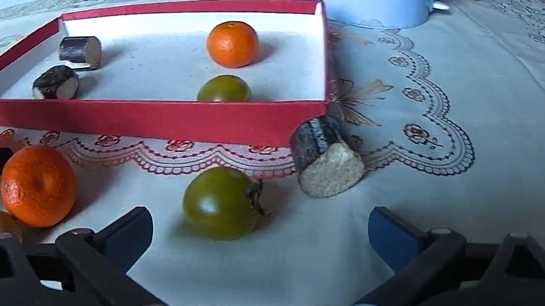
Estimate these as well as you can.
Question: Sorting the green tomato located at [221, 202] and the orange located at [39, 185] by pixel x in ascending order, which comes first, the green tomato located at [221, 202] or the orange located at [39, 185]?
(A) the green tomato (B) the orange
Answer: (B)

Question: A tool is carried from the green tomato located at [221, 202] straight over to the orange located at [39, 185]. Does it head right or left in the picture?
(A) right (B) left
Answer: (B)

